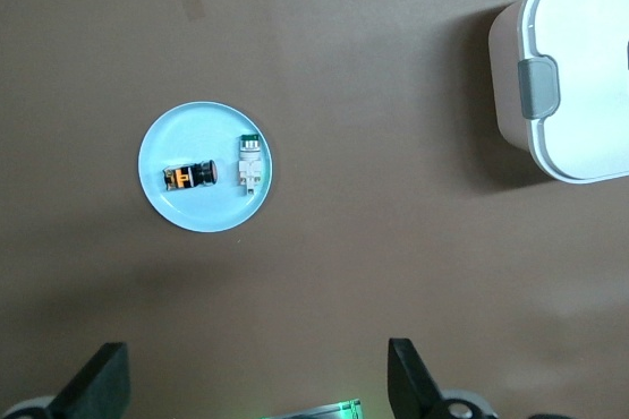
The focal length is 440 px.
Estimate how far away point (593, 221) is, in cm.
65.9
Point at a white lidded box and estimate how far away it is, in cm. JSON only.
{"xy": [591, 56], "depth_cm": 45.6}
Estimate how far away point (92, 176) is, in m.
0.623
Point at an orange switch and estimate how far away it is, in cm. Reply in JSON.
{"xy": [188, 178], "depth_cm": 61.3}
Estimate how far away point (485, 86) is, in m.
0.612
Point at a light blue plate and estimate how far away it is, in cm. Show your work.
Position in the image: (187, 215)
Edge pixels: (138, 167), (272, 167)
Apparent span = 272 - 138 = 134 px
True span: about 18.6 cm
Depth = focal length * true span / apparent span = 440 * 18.6 / 134 = 61.1 cm
